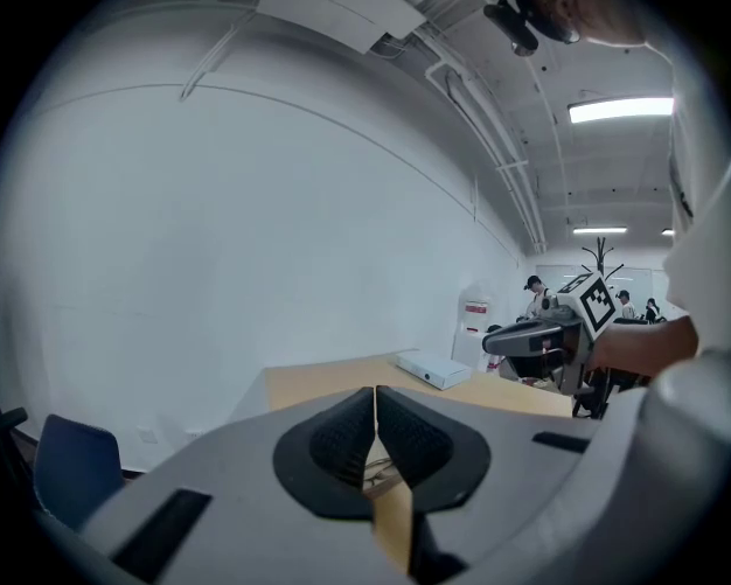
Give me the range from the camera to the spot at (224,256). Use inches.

24.6in

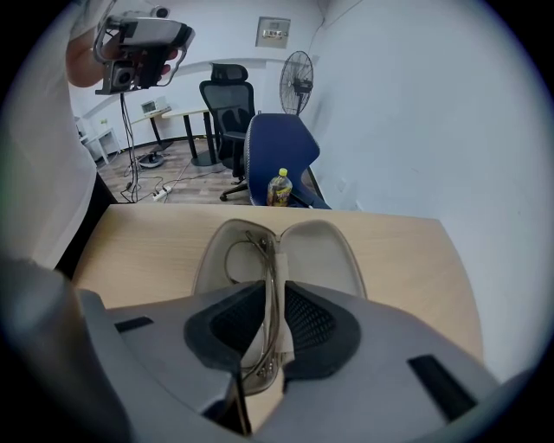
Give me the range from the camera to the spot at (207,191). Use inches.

51.0in

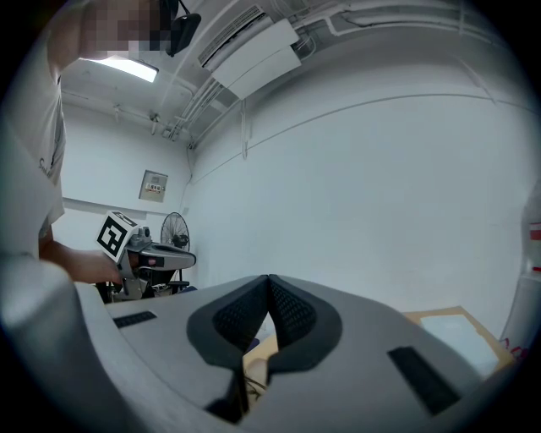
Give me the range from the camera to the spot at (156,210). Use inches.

77.6in

